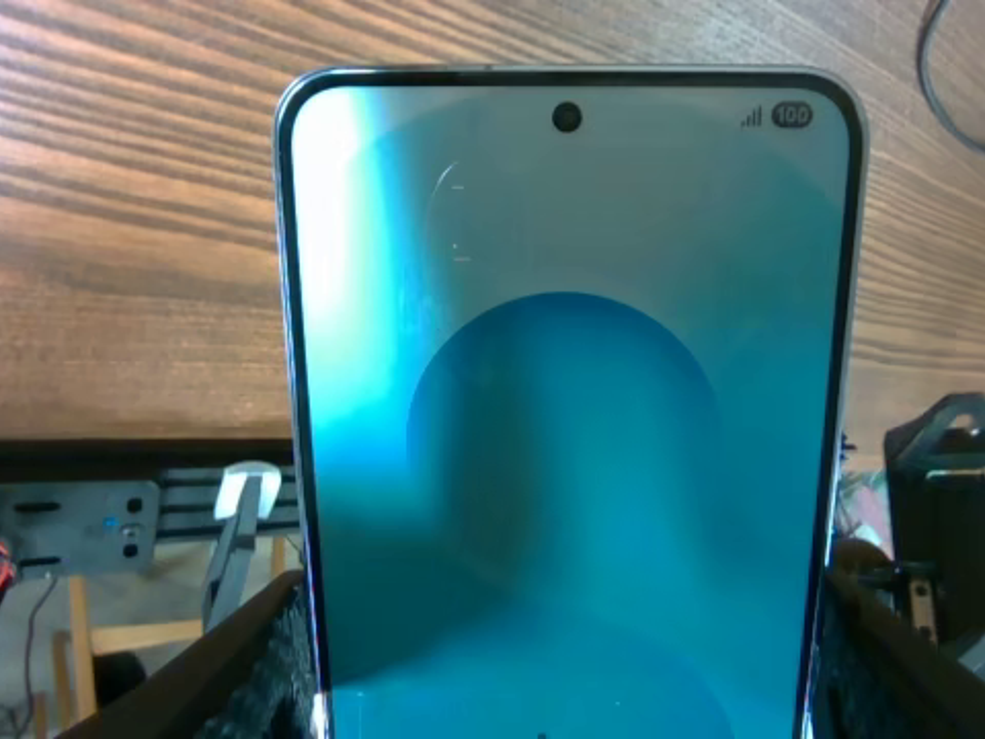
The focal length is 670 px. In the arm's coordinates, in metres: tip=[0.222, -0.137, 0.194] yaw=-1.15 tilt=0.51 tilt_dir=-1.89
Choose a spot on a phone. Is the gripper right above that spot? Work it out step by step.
Phone: pixel (569, 232)
Where the gripper would land: (557, 606)
Gap right in the picture ≈ 0.011 m
Gap up in the picture ≈ 0.047 m
Picture right, in the arm's axes = (cos(yaw), sin(yaw)) = (cos(-1.15), sin(-1.15)) = (0.408, -0.913)
Picture up, in the arm's axes = (-sin(yaw), cos(yaw)) = (0.913, 0.408)
Move = gap right × picture right + gap up × picture up = 0.011 × (0.408, -0.913) + 0.047 × (0.913, 0.408) = (0.047, 0.009) m
Target = tip + move = (0.222, -0.137) + (0.047, 0.009) = (0.269, -0.128) m
Distance to move = √(0.047² + 0.009²) = 0.048 m
Lined up (within 0.02 m)? 0.048 ≥ 0.02, so no
